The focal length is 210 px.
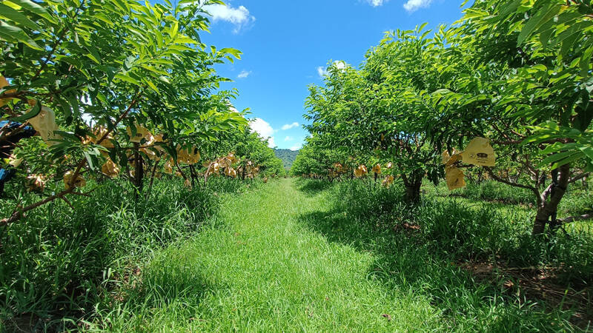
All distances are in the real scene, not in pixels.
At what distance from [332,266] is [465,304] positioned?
1.41 metres

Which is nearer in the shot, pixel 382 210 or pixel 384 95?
pixel 384 95

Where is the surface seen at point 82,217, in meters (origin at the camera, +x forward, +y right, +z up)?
(2.49, -2.56, -0.61)

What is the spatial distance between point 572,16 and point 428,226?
340cm

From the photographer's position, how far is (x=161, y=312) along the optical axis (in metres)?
1.92

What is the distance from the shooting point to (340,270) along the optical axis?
109 inches

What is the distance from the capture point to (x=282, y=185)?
18891 millimetres

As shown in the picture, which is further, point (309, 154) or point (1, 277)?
point (309, 154)

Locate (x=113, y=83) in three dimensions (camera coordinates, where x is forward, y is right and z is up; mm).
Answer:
(1348, -1183, 535)

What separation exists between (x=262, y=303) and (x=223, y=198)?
4.40 metres

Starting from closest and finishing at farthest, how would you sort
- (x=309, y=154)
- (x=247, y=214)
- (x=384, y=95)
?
(x=384, y=95) < (x=247, y=214) < (x=309, y=154)

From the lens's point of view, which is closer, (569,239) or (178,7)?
(178,7)

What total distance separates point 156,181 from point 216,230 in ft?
10.8

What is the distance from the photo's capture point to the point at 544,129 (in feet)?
4.43

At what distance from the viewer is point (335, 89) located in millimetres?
5387

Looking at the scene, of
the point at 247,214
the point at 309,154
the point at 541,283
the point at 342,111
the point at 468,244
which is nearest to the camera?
the point at 541,283

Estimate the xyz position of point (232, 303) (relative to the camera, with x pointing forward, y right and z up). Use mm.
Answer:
(2088, -643, -1379)

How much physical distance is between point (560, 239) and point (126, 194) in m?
6.33

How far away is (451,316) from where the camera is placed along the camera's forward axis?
76.2 inches

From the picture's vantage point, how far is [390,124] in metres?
3.12

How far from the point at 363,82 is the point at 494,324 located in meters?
3.95

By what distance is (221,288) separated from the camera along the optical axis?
91.6 inches

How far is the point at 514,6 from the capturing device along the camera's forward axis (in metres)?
0.89
